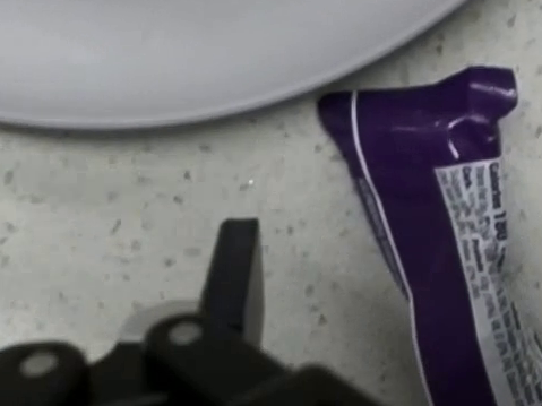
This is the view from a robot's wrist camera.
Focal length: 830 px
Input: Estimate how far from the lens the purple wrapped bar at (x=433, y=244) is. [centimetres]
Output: 20.4 centimeters
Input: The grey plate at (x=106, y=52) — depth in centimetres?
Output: 19.9 centimeters
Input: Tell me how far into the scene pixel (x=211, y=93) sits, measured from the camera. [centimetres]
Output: 19.8 centimeters
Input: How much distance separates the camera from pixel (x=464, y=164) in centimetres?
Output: 19.6 centimeters
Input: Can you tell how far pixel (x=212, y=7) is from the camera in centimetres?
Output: 19.7 centimeters
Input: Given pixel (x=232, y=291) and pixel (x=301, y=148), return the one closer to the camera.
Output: pixel (x=232, y=291)
